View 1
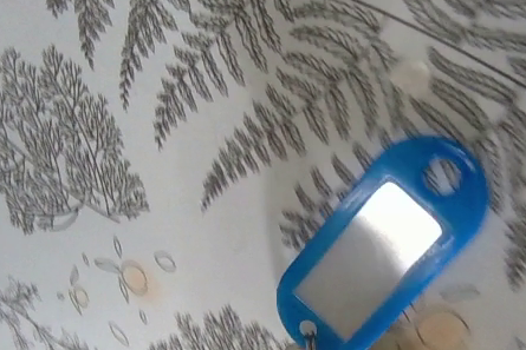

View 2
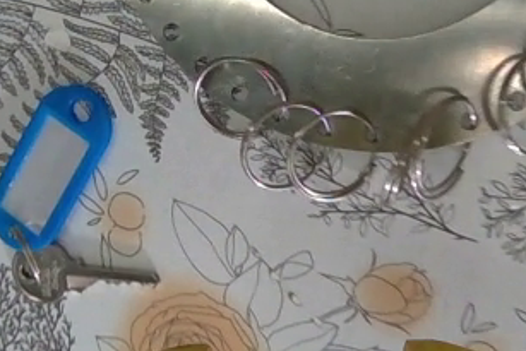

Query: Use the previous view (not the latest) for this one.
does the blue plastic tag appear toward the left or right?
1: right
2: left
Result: 1
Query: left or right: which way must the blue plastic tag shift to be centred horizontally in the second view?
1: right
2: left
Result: 1
